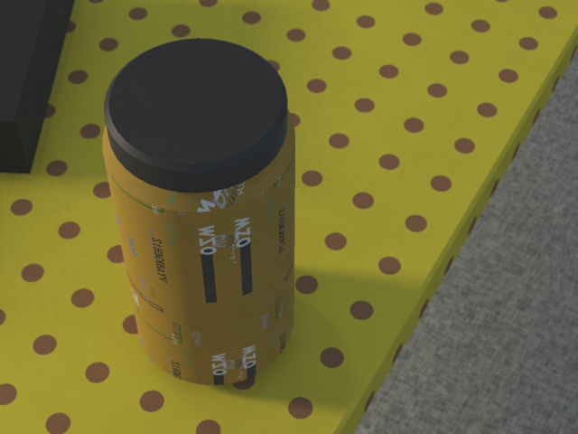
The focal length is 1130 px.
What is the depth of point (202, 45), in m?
0.415
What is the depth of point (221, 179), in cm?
38.6
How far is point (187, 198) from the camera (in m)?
0.393
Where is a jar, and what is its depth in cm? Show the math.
Pixel: (204, 206)
Edge pixels: (115, 211), (294, 211)
Size in the image = 294 - 115 = 179 px
Actual size: about 6.8 cm
Distance from the camera = focal length * actual size / size in the image = 1130 * 6.8 / 179 = 42.9 cm
